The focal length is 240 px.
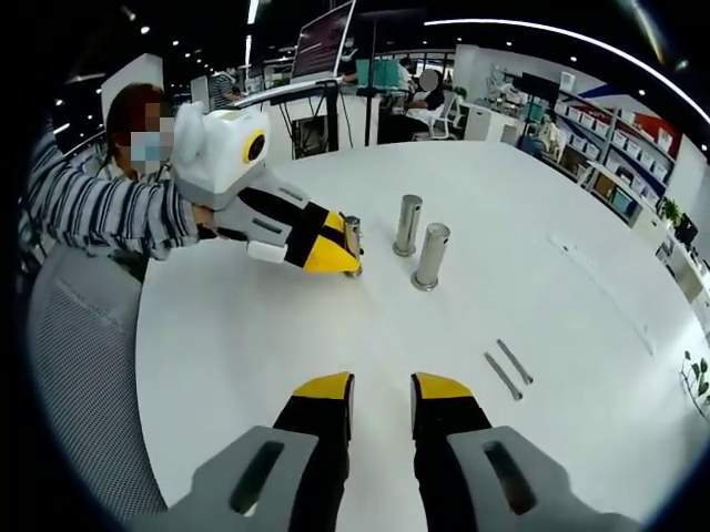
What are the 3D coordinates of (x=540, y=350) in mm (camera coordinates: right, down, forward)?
(160, 75, 167)

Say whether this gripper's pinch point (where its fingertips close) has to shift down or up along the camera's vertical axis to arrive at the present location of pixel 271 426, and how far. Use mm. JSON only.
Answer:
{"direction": "down", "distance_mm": 46}

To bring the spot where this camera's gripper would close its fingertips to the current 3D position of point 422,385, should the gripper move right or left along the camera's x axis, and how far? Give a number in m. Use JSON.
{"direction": "right", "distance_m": 0.019}

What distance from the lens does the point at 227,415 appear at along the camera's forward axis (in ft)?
0.413

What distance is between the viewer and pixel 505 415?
131 millimetres

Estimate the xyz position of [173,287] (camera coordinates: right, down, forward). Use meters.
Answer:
(-0.229, 0.020, 0.204)

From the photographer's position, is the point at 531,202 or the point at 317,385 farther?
the point at 531,202

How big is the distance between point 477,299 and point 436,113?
7.748ft

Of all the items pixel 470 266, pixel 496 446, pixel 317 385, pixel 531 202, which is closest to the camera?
pixel 496 446

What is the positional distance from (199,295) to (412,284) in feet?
0.727

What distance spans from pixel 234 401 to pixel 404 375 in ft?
0.429

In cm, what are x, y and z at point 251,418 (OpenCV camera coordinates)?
(-8.4, 10.6, 12.8)

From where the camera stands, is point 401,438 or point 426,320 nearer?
point 401,438

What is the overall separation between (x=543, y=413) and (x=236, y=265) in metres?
0.333

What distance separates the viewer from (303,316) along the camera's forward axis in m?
0.192

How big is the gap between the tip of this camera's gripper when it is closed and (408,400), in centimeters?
4.3

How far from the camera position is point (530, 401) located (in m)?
0.135

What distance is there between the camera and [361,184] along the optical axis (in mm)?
363

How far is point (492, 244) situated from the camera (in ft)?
0.886

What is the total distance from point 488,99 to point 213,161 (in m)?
5.252

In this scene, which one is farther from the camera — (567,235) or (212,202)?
(567,235)

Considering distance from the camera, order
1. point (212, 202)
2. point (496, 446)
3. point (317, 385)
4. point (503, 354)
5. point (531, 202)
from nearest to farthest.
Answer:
point (496, 446), point (317, 385), point (212, 202), point (503, 354), point (531, 202)

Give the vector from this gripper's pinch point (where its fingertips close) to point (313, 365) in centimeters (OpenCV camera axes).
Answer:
(-4.6, 0.9, 3.7)

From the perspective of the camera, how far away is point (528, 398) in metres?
0.138

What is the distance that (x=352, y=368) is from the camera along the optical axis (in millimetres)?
163

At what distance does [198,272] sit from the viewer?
0.222 metres

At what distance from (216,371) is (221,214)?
12.6 centimetres
